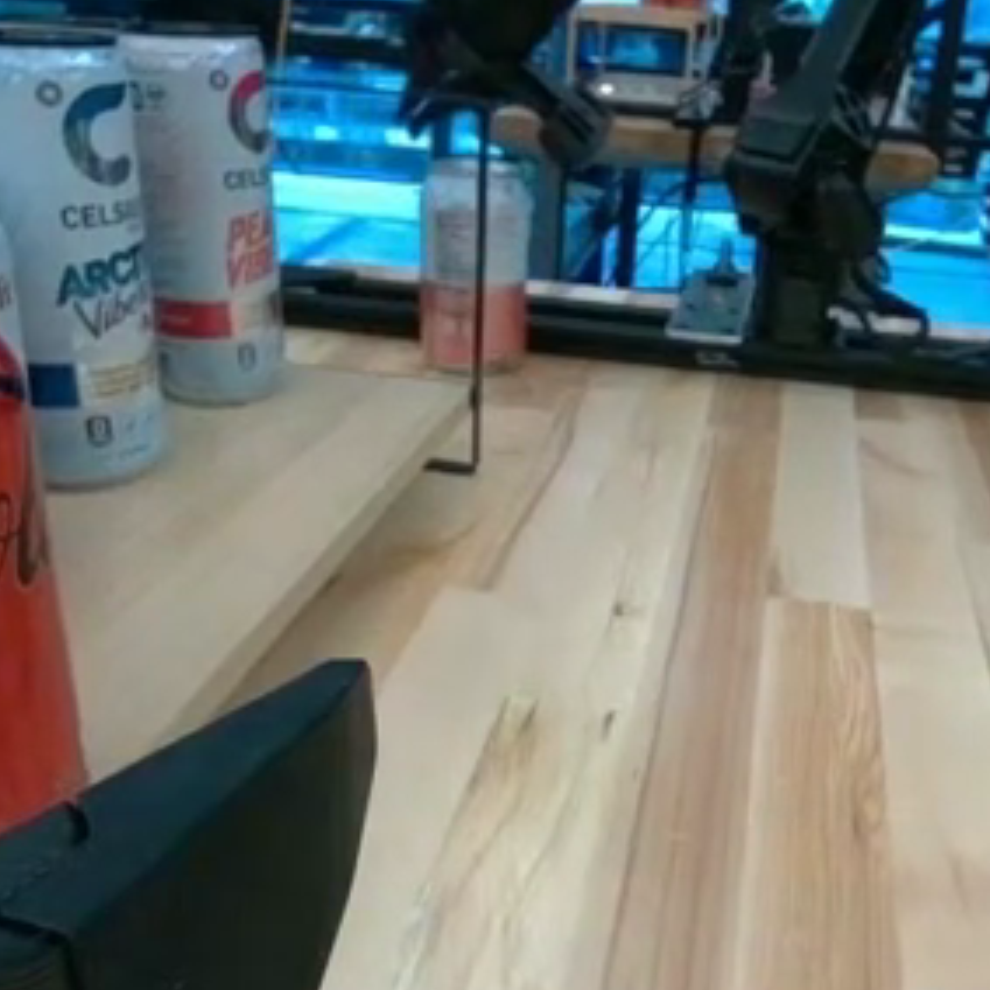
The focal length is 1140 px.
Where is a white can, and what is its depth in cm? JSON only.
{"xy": [201, 68], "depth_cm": 42.6}
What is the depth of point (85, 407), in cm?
41.1
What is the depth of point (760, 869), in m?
0.330
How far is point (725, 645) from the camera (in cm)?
44.2
